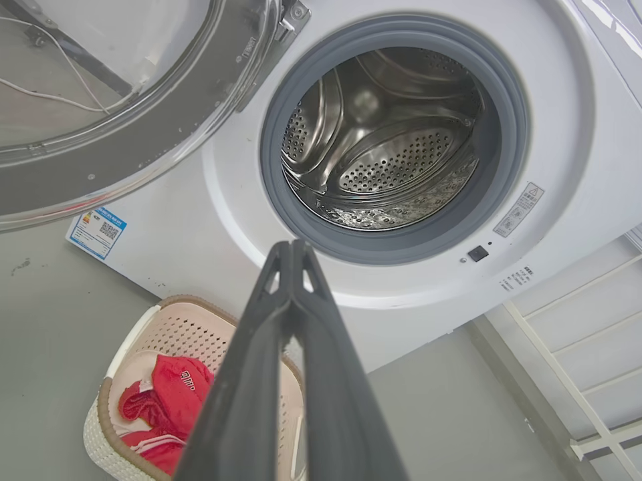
(1) Which of the surface at x=8, y=399 and the surface at x=425, y=399 is the camera farther from? Format: JSON
Solution: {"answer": "surface at x=425, y=399"}
(2) I'd like the distance from the camera to the surface at x=544, y=371. Report lengths in m. Format: JSON
Solution: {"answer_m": 1.83}
(3) How far does the surface at x=634, y=278 lie from the point of view of this shot? Report lengths in m. Format: JSON
Solution: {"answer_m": 1.62}
(4) which one is more distant the surface at x=566, y=419 or the surface at x=467, y=402
Format: JSON
Solution: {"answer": "surface at x=566, y=419"}
(5) Looking at this photo, what's the depth of the surface at x=572, y=363? Report lengths in m. Format: JSON
Solution: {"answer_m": 1.76}
